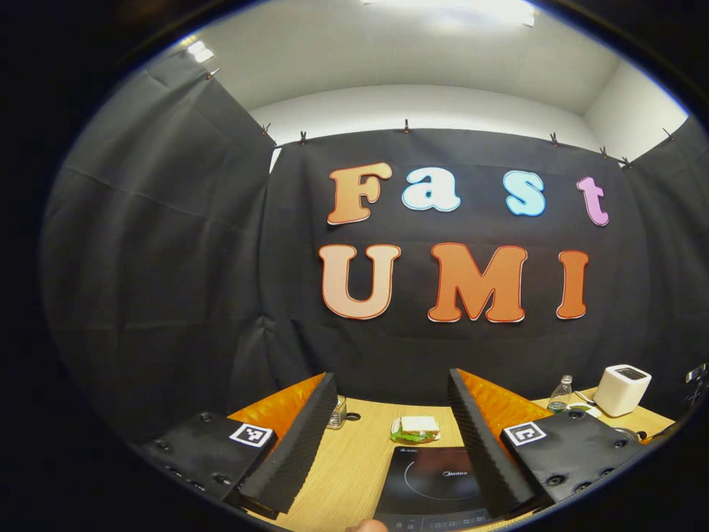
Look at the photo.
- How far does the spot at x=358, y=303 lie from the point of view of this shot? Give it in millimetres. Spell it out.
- Eight hundred eighty-nine millimetres
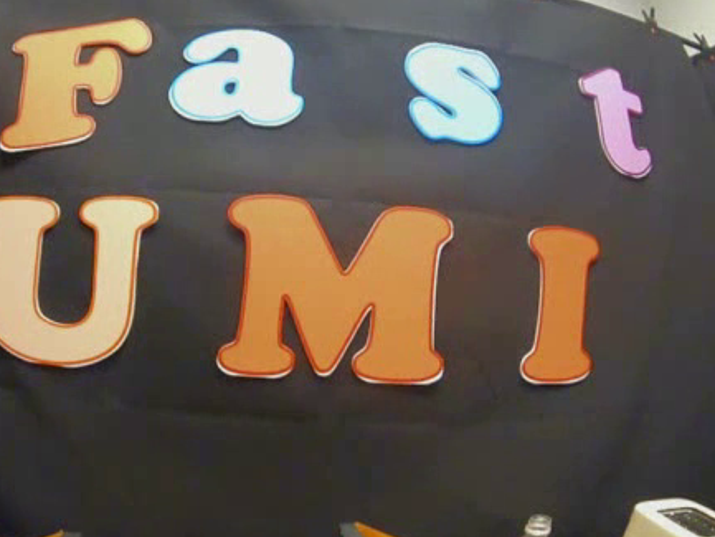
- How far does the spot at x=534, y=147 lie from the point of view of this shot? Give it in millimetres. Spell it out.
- Nine hundred seventy-four millimetres
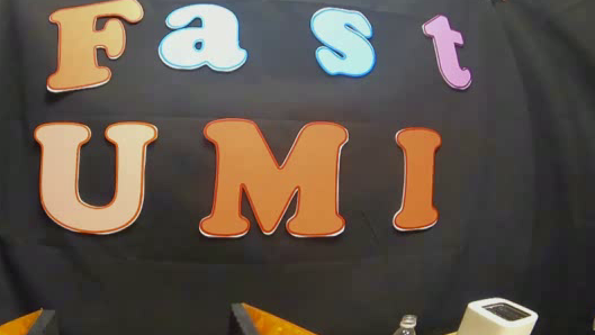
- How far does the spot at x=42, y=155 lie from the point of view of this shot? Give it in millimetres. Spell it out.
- Seven hundred forty-seven millimetres
